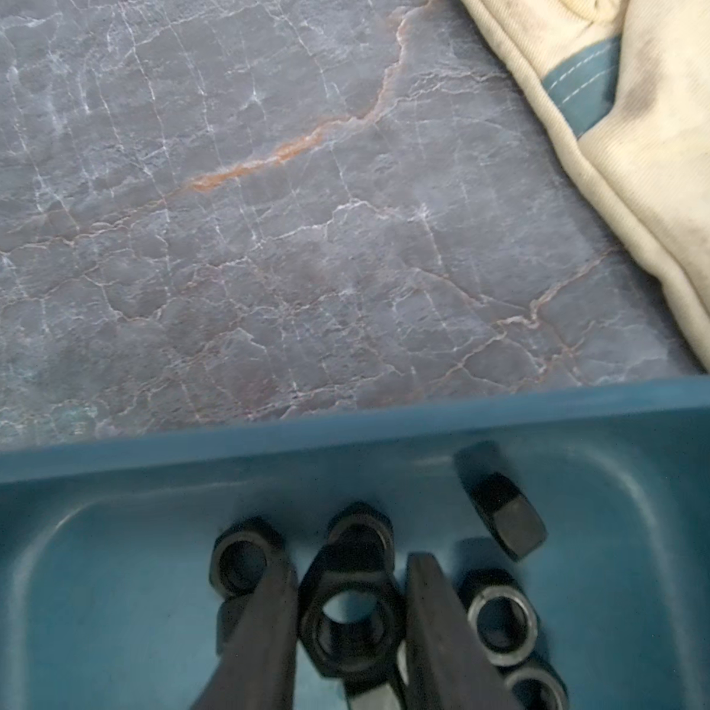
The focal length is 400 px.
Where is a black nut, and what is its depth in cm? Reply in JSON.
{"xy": [506, 511], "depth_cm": 11.4}
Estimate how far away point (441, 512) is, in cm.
13.1
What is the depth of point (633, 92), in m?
0.132
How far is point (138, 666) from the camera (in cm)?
13.0
